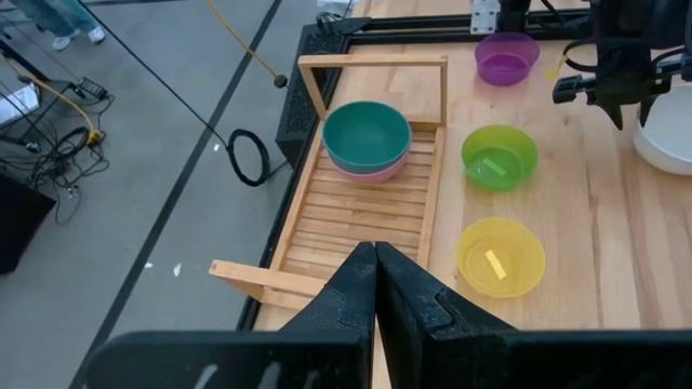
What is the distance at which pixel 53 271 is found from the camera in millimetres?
1810

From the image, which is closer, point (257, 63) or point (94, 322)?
point (94, 322)

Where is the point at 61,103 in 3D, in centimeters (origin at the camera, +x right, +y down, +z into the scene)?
(-209.5, -68.9, 252.0)

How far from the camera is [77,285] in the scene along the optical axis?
1736 mm

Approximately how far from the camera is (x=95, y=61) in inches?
108.72

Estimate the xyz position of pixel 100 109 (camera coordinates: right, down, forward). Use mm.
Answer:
(-1742, -617, 2425)

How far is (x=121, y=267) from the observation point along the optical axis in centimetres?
173.4

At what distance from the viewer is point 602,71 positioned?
46.1 centimetres

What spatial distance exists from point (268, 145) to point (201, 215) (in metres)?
0.510

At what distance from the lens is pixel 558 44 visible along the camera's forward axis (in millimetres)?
720

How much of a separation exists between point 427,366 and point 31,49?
4.006 m

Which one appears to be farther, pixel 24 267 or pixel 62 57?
pixel 62 57

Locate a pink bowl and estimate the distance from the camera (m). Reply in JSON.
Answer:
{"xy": [371, 177], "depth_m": 0.576}

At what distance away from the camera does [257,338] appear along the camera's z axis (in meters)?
0.035

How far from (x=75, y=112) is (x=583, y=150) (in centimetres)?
302.4

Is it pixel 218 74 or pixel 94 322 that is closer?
pixel 94 322

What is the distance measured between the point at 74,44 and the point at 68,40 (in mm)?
65

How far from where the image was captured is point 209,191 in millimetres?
1848
